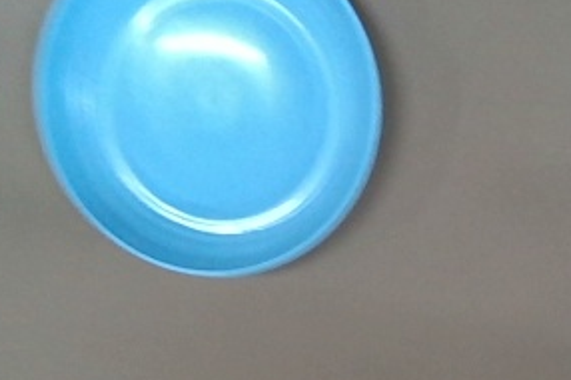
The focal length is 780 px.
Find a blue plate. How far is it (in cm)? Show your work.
Position in the image: (210, 97)
Edge pixels: (52, 7), (364, 186)
Size in the image = sqrt((364 - 52)**2 + (186 - 7)**2) = 360 px
Physical size ~ 20.1 cm
Depth = focal length * physical size / size in the image = 780 * 20.1 / 360 = 43.6 cm
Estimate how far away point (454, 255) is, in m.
0.475
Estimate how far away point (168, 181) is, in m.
0.470
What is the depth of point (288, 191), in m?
0.463
